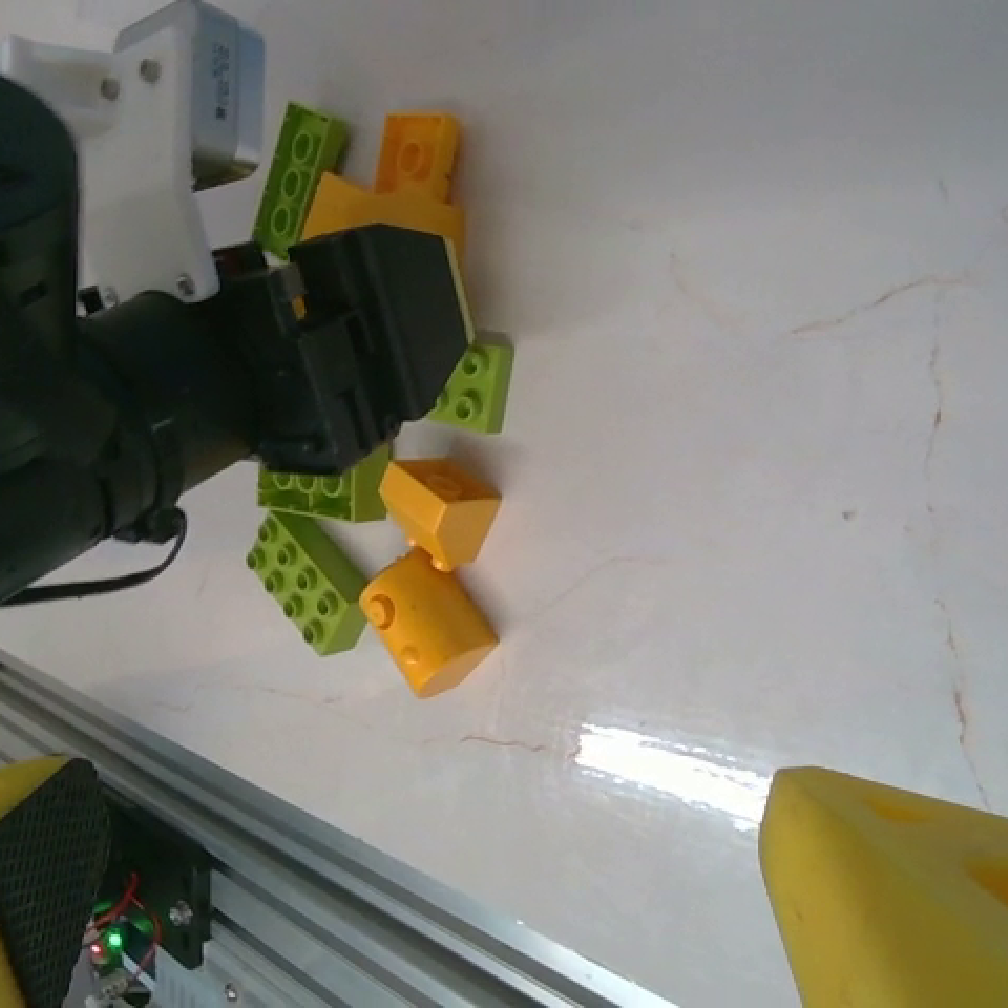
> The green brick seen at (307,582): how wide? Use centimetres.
Somewhere near 3.8 centimetres.
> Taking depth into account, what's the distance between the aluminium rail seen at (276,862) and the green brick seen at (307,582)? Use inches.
Close to 6.5 inches.
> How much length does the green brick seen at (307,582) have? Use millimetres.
68 millimetres end to end.
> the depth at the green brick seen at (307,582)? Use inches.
The green brick seen at (307,582) sits about 13.9 inches away.
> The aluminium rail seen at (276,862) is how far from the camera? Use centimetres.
The depth is 42.0 centimetres.
